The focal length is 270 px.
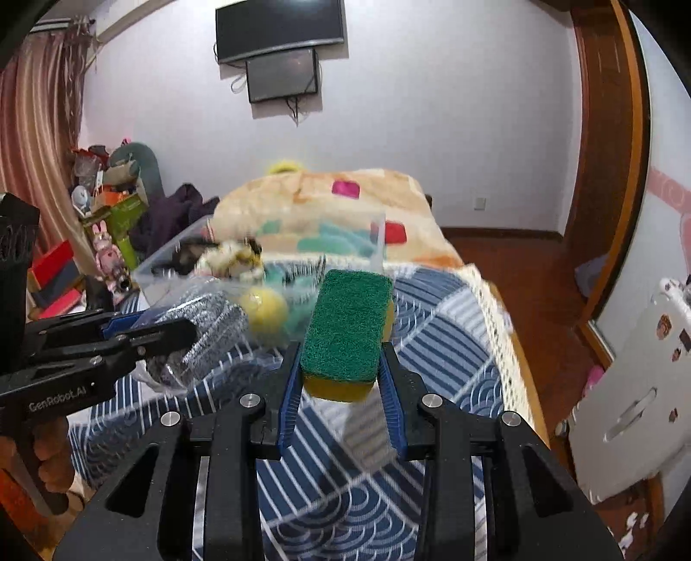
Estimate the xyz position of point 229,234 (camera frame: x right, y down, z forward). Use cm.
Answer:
(-15.8, -7.8, 36.5)

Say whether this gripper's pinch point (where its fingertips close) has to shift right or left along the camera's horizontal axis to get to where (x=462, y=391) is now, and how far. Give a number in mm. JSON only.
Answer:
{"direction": "right", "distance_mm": 95}

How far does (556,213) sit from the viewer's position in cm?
154.1

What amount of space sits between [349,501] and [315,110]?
1.61m

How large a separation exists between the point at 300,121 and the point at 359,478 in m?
1.60

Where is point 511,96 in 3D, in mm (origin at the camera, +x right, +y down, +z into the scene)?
(1112, -1216, 1091)

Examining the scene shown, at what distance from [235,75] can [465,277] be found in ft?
5.37

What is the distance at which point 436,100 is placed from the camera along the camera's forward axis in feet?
3.91

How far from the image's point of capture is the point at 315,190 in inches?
30.01

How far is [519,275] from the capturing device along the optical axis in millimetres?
1332

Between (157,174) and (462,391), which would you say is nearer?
(462,391)

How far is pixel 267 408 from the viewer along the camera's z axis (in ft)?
0.22

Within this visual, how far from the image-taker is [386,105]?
4.059 feet

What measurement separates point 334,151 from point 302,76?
0.50 meters

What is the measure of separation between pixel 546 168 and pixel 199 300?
2.17 metres

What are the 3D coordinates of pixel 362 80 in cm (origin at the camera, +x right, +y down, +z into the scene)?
(13.8, -115.1, 115.2)

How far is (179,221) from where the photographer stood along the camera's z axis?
0.70 m

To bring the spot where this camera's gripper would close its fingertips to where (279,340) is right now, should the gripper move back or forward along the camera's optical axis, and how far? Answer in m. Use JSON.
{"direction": "forward", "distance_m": 0.098}

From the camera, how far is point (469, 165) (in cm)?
142.0

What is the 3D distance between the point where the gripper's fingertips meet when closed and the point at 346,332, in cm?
3.3

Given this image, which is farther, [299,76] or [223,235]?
[299,76]

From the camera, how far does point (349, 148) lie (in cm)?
140.2

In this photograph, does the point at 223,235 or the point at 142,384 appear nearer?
the point at 142,384

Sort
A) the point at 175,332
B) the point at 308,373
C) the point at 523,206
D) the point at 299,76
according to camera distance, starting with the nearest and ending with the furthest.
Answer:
the point at 308,373 → the point at 175,332 → the point at 299,76 → the point at 523,206

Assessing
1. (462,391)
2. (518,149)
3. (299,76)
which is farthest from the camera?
(518,149)

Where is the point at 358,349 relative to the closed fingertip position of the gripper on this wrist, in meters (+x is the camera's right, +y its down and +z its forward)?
(0.007, -0.013, -0.031)

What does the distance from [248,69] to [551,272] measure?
7.205ft
